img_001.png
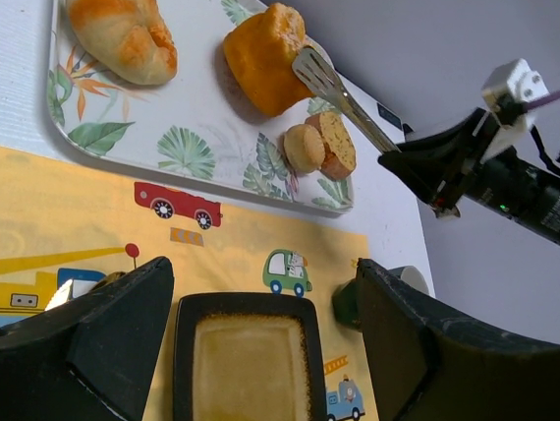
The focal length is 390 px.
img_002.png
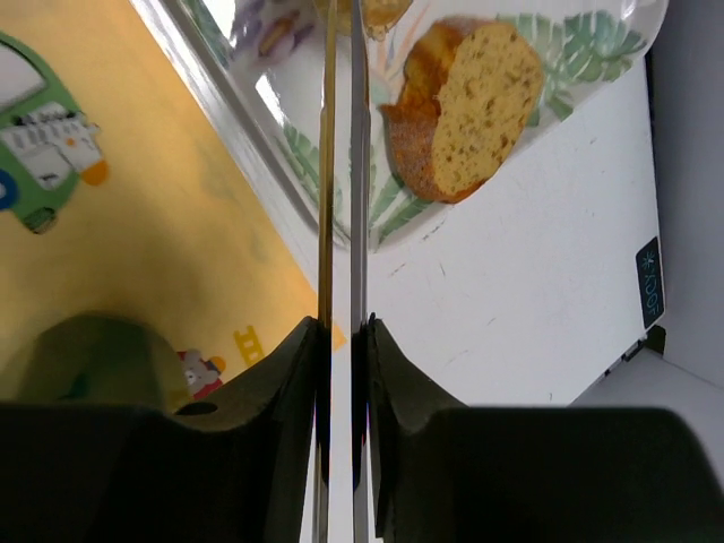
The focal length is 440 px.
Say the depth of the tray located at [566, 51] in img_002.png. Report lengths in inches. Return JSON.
{"answer_in": 11.9}
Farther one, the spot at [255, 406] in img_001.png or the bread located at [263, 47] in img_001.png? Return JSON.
{"answer": "bread located at [263, 47] in img_001.png"}
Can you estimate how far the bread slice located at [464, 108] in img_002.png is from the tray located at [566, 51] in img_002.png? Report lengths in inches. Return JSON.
{"answer_in": 4.5}
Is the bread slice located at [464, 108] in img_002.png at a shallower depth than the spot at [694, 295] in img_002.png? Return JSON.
{"answer": true}
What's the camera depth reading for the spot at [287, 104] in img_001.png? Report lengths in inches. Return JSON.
{"answer_in": 19.2}
